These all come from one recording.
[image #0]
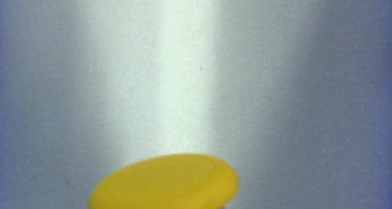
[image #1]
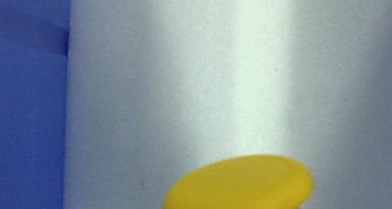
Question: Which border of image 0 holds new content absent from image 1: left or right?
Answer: Right.

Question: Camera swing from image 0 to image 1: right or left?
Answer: Left.

